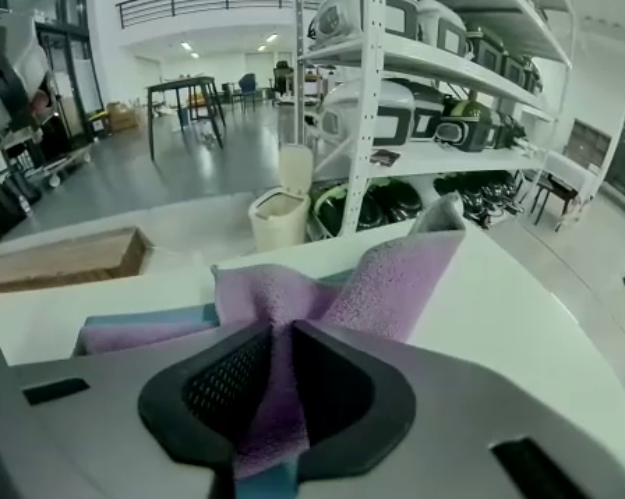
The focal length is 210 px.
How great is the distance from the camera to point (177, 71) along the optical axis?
3531 millimetres

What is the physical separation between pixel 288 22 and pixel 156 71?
372.2 centimetres

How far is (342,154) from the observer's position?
681 mm

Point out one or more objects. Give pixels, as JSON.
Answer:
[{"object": "cloth", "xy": [394, 276]}]

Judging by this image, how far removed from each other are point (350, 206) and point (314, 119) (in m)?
0.600

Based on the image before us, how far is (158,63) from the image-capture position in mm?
3163

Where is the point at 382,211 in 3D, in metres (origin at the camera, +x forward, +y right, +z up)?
(1.067, 0.367, 0.191)

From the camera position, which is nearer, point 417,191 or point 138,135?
point 417,191

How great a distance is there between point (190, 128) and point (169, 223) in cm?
237.4

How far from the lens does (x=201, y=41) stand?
127.96 inches

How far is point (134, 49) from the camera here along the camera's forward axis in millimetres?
2639

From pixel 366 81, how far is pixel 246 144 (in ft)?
5.974

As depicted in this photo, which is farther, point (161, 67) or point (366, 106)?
point (161, 67)

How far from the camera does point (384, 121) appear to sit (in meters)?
0.651

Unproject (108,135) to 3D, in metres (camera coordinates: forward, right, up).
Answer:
(2.698, -4.148, 2.214)

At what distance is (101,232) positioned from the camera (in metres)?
0.946

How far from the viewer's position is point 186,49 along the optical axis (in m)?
3.249

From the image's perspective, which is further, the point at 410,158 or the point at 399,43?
the point at 410,158
